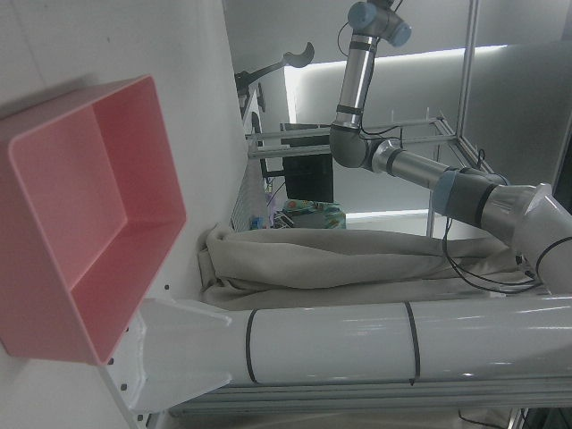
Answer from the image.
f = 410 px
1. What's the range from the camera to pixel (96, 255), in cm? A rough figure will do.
~59 centimeters.
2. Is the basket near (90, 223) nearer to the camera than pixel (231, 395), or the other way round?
The basket near (90, 223).
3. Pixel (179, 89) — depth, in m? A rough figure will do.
~1.00 meters.
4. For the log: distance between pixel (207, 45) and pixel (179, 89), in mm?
~375 millimeters.
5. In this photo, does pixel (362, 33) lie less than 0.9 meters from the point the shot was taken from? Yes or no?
No.
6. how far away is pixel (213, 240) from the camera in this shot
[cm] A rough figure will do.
~104 centimeters.
